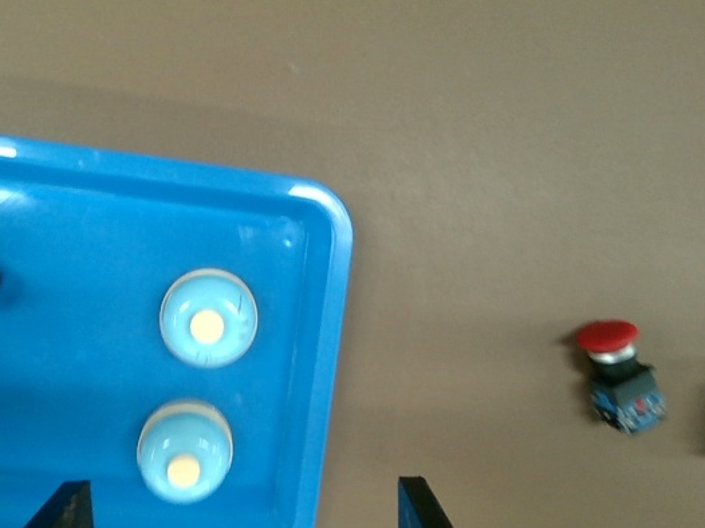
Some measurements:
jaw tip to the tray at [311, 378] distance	0.181 metres
